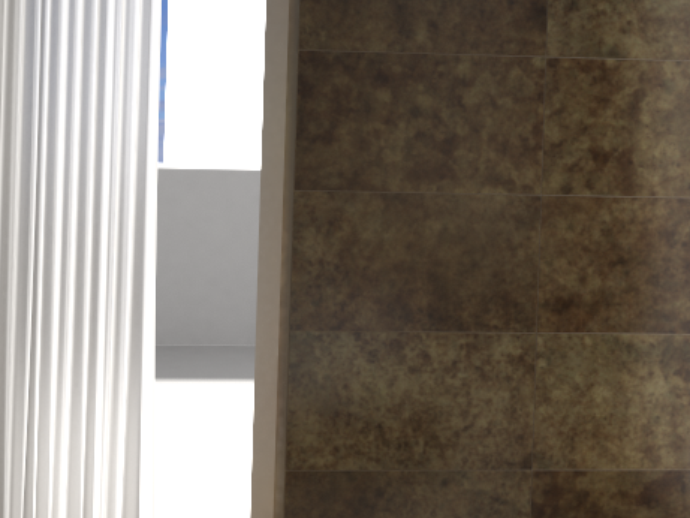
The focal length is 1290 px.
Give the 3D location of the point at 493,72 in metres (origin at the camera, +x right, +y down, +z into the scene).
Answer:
(0.38, -0.47, 3.27)

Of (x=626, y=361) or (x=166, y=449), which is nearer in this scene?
(x=626, y=361)

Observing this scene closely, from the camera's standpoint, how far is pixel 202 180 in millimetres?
5893

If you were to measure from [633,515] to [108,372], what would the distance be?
55.4 inches

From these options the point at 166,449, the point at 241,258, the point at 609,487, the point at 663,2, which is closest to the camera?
the point at 663,2

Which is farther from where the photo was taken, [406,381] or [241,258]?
[241,258]

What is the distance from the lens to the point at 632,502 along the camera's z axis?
351 cm

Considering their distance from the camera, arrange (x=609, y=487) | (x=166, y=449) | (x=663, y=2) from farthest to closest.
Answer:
(x=166, y=449) → (x=609, y=487) → (x=663, y=2)

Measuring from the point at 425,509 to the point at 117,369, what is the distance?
87 centimetres

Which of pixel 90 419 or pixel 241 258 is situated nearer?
pixel 90 419

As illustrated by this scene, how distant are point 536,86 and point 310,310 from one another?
812mm

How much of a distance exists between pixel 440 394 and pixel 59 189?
1099mm

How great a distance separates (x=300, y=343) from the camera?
339 cm

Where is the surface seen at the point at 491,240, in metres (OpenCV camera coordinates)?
(0.38, -0.05, 3.36)

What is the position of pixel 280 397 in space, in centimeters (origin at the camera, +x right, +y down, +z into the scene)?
(-17, 35, 355)

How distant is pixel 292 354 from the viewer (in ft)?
11.2

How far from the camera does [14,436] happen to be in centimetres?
337

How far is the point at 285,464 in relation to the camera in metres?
3.46

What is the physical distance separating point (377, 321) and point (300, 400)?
28 centimetres

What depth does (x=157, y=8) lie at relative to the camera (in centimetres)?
321

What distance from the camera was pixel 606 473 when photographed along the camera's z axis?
11.5ft

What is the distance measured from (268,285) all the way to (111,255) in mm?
418

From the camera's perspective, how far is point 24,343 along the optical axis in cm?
333
